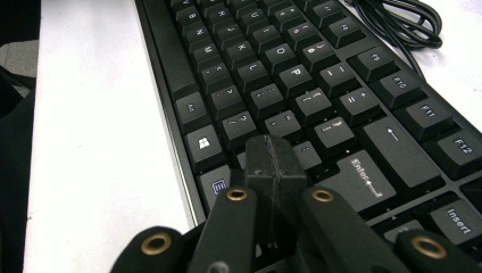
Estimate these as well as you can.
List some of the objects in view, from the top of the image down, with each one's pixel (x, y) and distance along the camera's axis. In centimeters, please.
black cable: [407, 35]; 15.1 cm
black keyboard: [363, 125]; 11.4 cm

